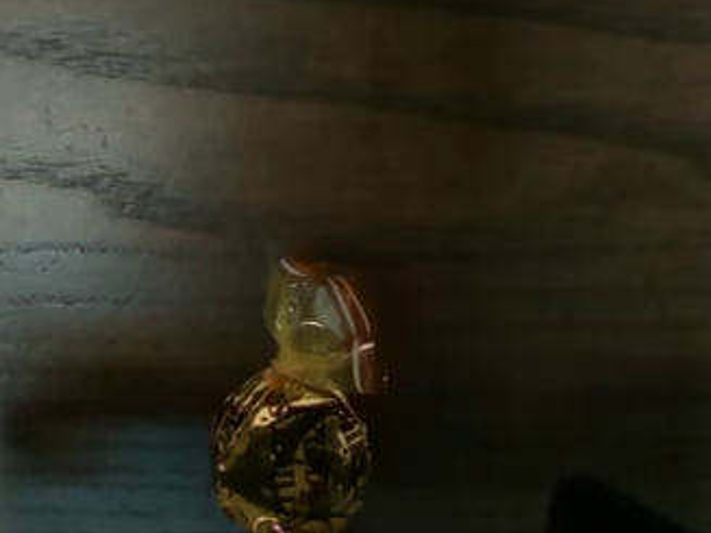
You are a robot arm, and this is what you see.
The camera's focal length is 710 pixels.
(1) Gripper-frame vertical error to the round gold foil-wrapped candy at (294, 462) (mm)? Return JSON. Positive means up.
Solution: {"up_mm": 4}
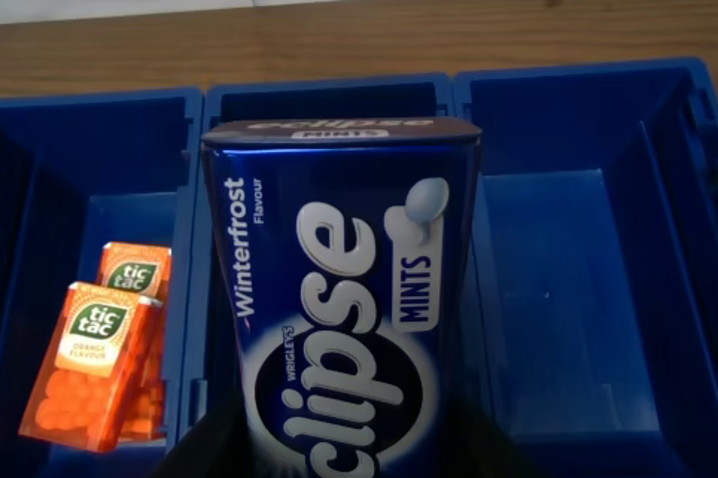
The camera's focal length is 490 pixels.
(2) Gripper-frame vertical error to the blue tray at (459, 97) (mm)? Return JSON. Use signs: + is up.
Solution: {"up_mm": 34}
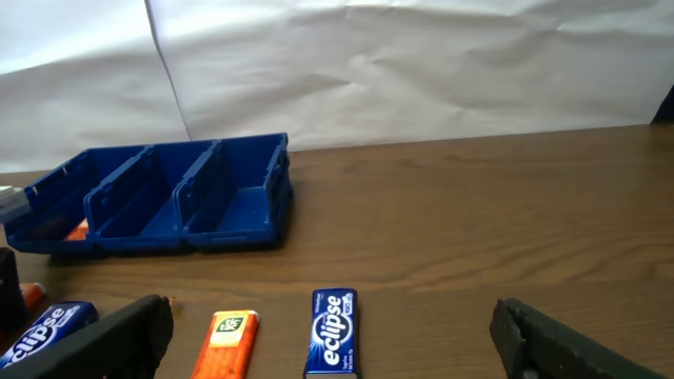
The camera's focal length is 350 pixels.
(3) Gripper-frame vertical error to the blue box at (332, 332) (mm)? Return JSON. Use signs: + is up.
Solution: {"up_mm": -146}
